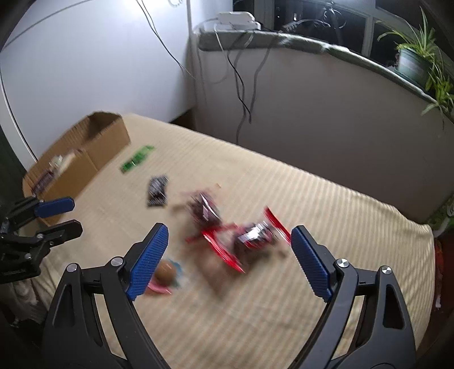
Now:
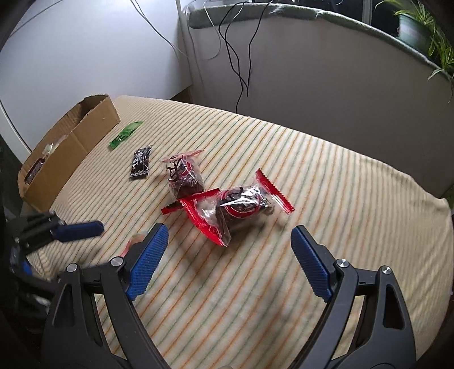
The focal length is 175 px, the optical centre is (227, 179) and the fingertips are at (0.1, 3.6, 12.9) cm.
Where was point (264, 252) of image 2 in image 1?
[271, 274]
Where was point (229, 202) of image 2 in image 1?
[243, 234]
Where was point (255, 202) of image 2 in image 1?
[264, 235]
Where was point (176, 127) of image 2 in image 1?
[188, 157]
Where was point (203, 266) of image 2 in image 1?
[221, 286]
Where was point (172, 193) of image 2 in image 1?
[192, 224]
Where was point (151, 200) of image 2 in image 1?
[171, 229]
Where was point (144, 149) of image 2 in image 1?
[160, 177]
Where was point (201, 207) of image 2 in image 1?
[219, 238]
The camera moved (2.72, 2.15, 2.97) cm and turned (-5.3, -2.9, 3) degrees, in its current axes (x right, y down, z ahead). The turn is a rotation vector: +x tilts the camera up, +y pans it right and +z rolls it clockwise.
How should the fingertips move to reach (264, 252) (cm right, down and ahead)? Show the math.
Match in image 1: (271, 274)
Lens distortion: too large to triangulate
Depth by eye ≈ 13.4 cm
Right of the camera ≈ 3.1 cm
Down from the camera ≈ 6.1 cm
Offset = (right, down, depth) − fingertips = (3.1, 6.1, 13.4) − (0.1, 3.6, 12.9) = (3.0, 2.5, 0.5) cm
Between the fingers? no
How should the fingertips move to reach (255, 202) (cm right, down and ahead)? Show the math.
Match in image 1: (264, 235)
Lens distortion: too large to triangulate
Depth by eye ≈ 13.4 cm
Right of the camera = (x − centre x) × depth ÷ focal length = (255 − 227) × 13.4 ÷ 175 = 2.1 cm
Down from the camera = (y − centre y) × depth ÷ focal length = (202 − 179) × 13.4 ÷ 175 = 1.8 cm
Offset = (right, down, depth) − fingertips = (2.1, 1.8, 13.4) − (0.1, 3.6, 12.9) = (2.0, -1.8, 0.5) cm
Between the fingers? maybe
